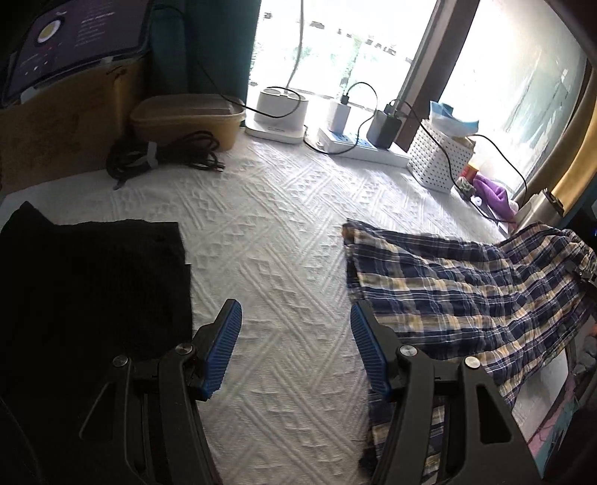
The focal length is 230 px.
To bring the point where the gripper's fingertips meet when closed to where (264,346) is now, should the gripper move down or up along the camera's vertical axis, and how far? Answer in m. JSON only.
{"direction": "down", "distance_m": 0.035}

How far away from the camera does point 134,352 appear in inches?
4.17

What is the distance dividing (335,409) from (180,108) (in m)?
0.367

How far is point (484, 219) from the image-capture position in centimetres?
38.7

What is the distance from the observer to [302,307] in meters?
0.178

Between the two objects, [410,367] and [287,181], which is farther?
[287,181]

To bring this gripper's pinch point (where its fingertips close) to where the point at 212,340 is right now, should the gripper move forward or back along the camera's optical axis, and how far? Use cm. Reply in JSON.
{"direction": "back", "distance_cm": 4.9}

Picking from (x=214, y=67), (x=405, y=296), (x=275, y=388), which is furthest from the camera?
(x=214, y=67)

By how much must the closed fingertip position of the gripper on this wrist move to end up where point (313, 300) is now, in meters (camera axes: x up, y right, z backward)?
(-0.009, 0.014, -0.054)

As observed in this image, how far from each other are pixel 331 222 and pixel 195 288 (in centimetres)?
15.8

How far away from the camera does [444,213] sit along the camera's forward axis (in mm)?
344

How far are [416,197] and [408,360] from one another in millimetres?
348

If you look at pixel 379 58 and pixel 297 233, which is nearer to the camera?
pixel 297 233

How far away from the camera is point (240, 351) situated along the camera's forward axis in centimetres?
14.4

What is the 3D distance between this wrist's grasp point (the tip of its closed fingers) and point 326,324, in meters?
0.056

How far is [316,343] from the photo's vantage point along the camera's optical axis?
0.530 feet

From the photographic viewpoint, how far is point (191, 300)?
0.514ft

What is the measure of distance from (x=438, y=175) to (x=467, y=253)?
0.194 meters

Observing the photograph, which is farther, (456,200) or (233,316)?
(456,200)

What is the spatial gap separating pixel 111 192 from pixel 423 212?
16.94 inches

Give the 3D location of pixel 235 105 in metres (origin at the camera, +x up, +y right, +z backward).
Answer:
(0.205, -0.088, -0.279)

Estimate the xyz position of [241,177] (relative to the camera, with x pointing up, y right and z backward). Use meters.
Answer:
(0.084, -0.066, -0.261)

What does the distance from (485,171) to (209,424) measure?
82.1 centimetres

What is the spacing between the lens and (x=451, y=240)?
0.248m

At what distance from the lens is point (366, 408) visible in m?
0.134

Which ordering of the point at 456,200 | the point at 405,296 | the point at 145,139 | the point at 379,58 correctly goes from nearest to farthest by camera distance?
the point at 405,296
the point at 145,139
the point at 456,200
the point at 379,58

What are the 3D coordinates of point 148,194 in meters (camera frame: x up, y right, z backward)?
(0.056, -0.159, -0.206)
